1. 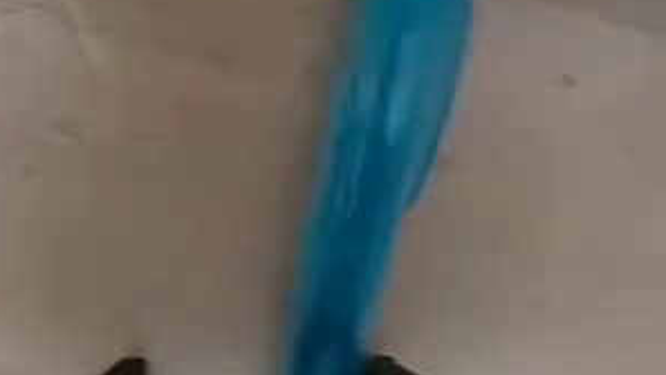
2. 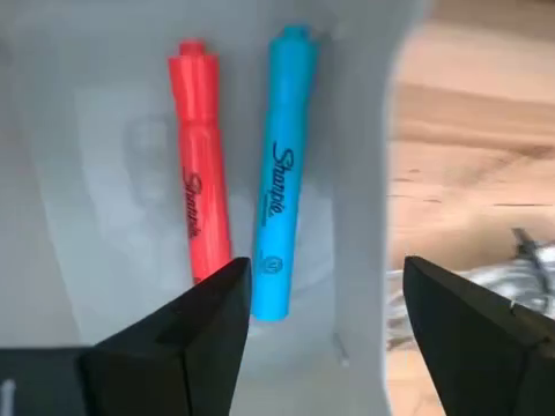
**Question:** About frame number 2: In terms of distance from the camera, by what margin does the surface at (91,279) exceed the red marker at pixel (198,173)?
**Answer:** 0.022 m.

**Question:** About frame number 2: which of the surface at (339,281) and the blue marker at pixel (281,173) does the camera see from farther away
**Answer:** The surface at (339,281).

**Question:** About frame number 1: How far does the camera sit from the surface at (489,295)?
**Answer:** 0.111 m.

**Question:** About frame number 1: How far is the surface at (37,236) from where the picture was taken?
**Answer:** 0.095 m.

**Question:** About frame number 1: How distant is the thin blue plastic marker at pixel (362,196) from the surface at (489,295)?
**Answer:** 0.026 m.

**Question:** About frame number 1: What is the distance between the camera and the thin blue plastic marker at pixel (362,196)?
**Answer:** 0.102 m.

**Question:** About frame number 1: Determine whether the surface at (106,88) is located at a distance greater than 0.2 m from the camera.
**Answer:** Nope.

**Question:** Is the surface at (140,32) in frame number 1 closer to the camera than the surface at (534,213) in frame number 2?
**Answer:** Yep.

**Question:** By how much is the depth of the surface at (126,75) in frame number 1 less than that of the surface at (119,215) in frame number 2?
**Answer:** 0.067 m.

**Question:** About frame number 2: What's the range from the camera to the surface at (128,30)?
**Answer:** 0.139 m.

